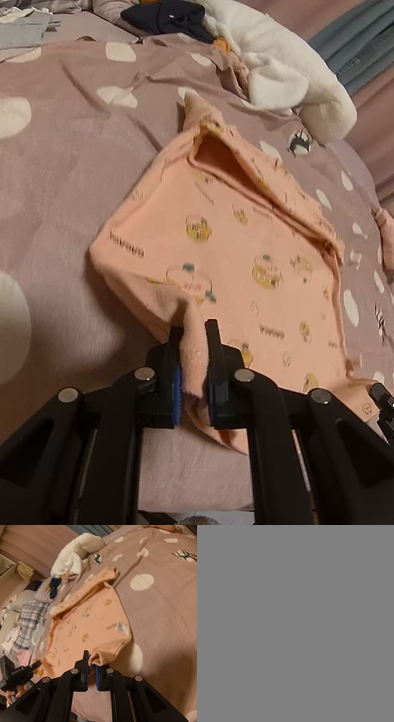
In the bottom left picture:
the small white tag at x=121, y=628 compared to the spot at x=139, y=656, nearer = spot at x=139, y=656
the spot at x=27, y=649 compared to the spot at x=36, y=573, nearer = spot at x=27, y=649
the spot at x=13, y=642 compared to the spot at x=107, y=674, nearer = spot at x=107, y=674
the spot at x=32, y=657 compared to the spot at x=31, y=694, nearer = spot at x=31, y=694
